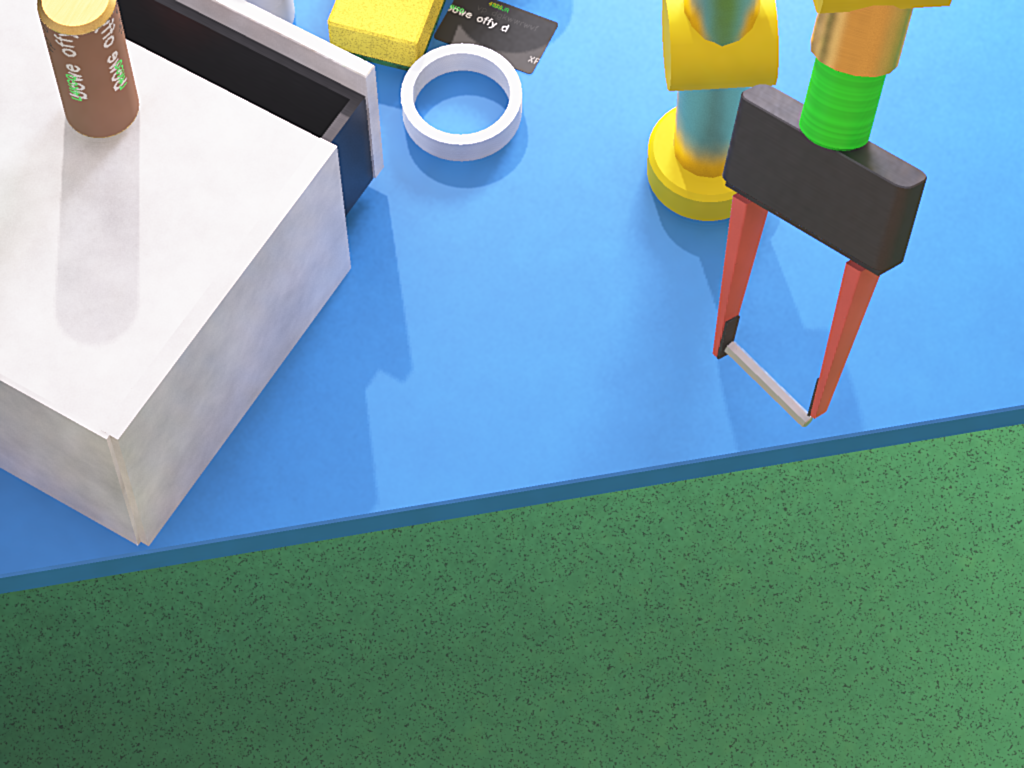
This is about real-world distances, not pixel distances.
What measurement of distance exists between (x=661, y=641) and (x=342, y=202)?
1082mm

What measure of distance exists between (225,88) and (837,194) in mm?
611

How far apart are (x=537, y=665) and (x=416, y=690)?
0.13 metres

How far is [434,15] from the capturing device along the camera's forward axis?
222.9cm

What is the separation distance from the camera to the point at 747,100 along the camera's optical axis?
5.741ft

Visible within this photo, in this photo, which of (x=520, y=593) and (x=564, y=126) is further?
(x=520, y=593)

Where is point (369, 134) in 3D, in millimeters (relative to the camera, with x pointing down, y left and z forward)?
(-186, 106, 2110)

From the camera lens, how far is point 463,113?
7.245ft

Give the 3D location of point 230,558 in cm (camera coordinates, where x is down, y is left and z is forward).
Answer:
(18.9, 30.5, 307.1)

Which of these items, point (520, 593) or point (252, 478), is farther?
point (520, 593)

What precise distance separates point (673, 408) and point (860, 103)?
441 millimetres

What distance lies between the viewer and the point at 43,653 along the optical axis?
3.02m

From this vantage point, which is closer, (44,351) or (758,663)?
(44,351)

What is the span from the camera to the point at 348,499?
80.77 inches

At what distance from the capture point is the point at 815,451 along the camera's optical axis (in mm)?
2085

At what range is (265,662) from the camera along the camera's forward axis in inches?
118.62

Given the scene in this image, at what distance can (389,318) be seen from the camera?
6.963ft
